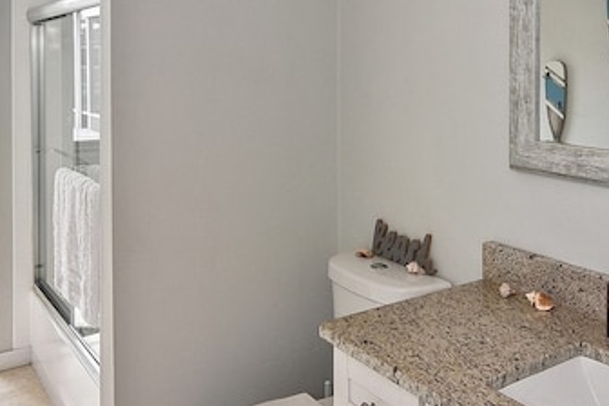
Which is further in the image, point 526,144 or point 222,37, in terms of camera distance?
point 222,37

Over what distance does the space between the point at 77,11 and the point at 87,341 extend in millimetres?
1307

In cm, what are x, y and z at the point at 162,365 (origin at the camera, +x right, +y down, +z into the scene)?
(-45, 52, 236)

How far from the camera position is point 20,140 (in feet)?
12.0

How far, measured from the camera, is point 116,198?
2222 millimetres

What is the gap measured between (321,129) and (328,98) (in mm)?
118

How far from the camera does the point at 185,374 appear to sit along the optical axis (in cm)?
241

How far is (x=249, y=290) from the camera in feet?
8.21

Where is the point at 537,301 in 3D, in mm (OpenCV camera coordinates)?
(597, 253, 1773)

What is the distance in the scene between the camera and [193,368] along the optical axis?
7.93ft

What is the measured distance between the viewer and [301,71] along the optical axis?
99.1 inches

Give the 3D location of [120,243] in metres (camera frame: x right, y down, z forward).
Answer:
(-0.56, 0.12, 2.25)

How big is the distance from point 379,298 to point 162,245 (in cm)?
72

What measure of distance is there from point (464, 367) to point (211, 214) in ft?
3.85

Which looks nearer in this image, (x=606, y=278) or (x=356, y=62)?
(x=606, y=278)

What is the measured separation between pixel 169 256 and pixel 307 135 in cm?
65

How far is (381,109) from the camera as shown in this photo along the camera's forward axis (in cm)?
241

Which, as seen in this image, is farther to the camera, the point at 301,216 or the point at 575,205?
the point at 301,216

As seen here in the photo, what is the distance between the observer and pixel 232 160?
2.41 meters

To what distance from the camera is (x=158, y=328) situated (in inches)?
92.3

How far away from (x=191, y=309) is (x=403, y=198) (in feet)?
2.61
